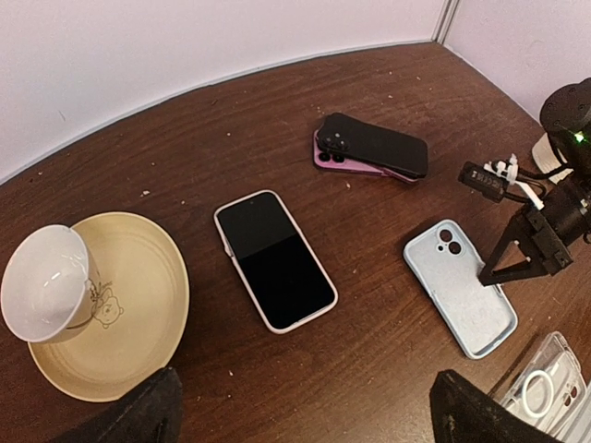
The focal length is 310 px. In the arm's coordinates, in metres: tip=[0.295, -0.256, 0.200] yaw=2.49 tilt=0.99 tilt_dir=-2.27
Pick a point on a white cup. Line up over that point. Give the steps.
White cup: pixel (48, 304)
Spot straight below the gripper: (291, 401)
Error right in the image ≈ -0.258 m
Error up in the image ≈ 0.060 m
Image right, in the arm's axes = (cos(yaw), sin(yaw)) = (cos(2.49), sin(2.49)) = (-0.795, 0.606)
Image up, in the arm's axes = (-sin(yaw), cos(yaw)) = (-0.606, -0.795)
Move = error right × image right + error up × image up = -0.258 × (-0.795, 0.606) + 0.060 × (-0.606, -0.795) = (0.169, -0.204) m
Goal = tip + move = (0.295, -0.256) + (0.169, -0.204) = (0.464, -0.460) m
Length of the move = √(0.169² + (-0.204)²) = 0.265 m
Lined up already (within 0.02 m)? 0.265 ≥ 0.02, so no
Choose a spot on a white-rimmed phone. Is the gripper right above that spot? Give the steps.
White-rimmed phone: pixel (290, 288)
Spot straight below the gripper: (291, 401)
Error right in the image ≈ -0.003 m
Error up in the image ≈ 0.107 m
Image right, in the arm's axes = (cos(yaw), sin(yaw)) = (cos(2.49), sin(2.49)) = (-0.795, 0.606)
Image up, in the arm's axes = (-sin(yaw), cos(yaw)) = (-0.606, -0.795)
Move = error right × image right + error up × image up = -0.003 × (-0.795, 0.606) + 0.107 × (-0.606, -0.795) = (-0.062, -0.087) m
Goal = tip + move = (0.295, -0.256) + (-0.062, -0.087) = (0.233, -0.343) m
Length of the move = √((-0.062)² + (-0.087)²) = 0.107 m
Lined up (within 0.02 m)? 0.107 ≥ 0.02, so no
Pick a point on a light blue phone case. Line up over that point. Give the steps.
Light blue phone case: pixel (476, 311)
Spot straight below the gripper: (291, 401)
Error right in the image ≈ 0.204 m
Error up in the image ≈ 0.082 m
Image right, in the arm's axes = (cos(yaw), sin(yaw)) = (cos(2.49), sin(2.49)) = (-0.795, 0.606)
Image up, in the arm's axes = (-sin(yaw), cos(yaw)) = (-0.606, -0.795)
Move = error right × image right + error up × image up = 0.204 × (-0.795, 0.606) + 0.082 × (-0.606, -0.795) = (-0.212, 0.058) m
Goal = tip + move = (0.295, -0.256) + (-0.212, 0.058) = (0.083, -0.198) m
Length of the move = √((-0.212)² + 0.058²) = 0.220 m
Lined up already (within 0.02 m)? 0.220 ≥ 0.02, so no
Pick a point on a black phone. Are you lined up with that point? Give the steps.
Black phone: pixel (347, 137)
Spot straight below the gripper: (291, 401)
Error right in the image ≈ 0.065 m
Error up in the image ≈ 0.306 m
Image right, in the arm's axes = (cos(yaw), sin(yaw)) = (cos(2.49), sin(2.49)) = (-0.795, 0.606)
Image up, in the arm's axes = (-sin(yaw), cos(yaw)) = (-0.606, -0.795)
Move = error right × image right + error up × image up = 0.065 × (-0.795, 0.606) + 0.306 × (-0.606, -0.795) = (-0.237, -0.204) m
Goal = tip + move = (0.295, -0.256) + (-0.237, -0.204) = (0.058, -0.460) m
Length of the move = √((-0.237)² + (-0.204)²) = 0.313 m
Lined up (within 0.02 m)? 0.313 ≥ 0.02, so no
